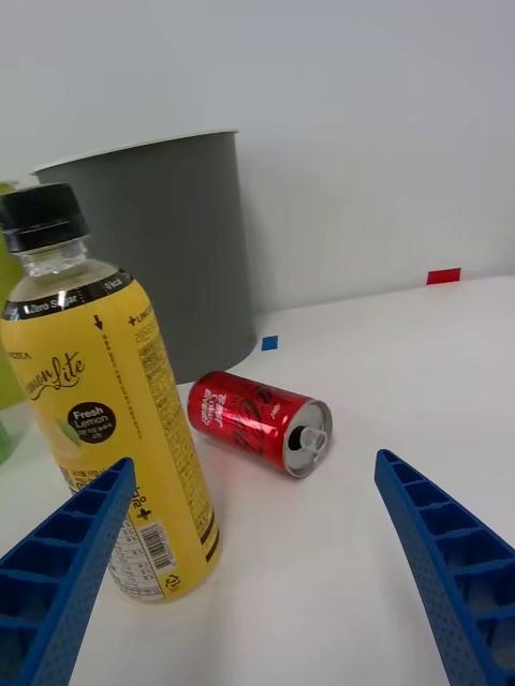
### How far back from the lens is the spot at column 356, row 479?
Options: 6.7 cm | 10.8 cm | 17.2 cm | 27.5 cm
27.5 cm

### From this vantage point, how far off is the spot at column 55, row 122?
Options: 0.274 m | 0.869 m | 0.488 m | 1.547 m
0.488 m

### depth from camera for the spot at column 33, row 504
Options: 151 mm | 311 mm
311 mm

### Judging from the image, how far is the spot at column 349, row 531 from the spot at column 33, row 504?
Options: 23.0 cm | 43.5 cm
23.0 cm

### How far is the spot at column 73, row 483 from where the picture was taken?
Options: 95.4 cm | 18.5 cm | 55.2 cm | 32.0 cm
18.5 cm

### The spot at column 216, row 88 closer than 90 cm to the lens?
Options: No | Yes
Yes

